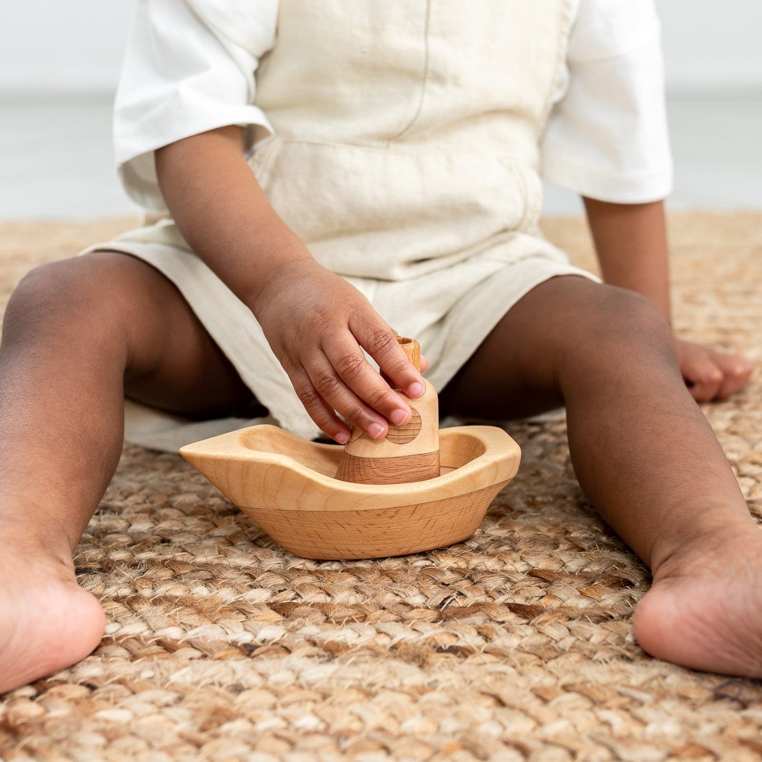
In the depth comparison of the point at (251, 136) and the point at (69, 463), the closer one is the point at (69, 463).
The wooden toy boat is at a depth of 720 mm.
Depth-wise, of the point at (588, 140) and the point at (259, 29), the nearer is the point at (259, 29).
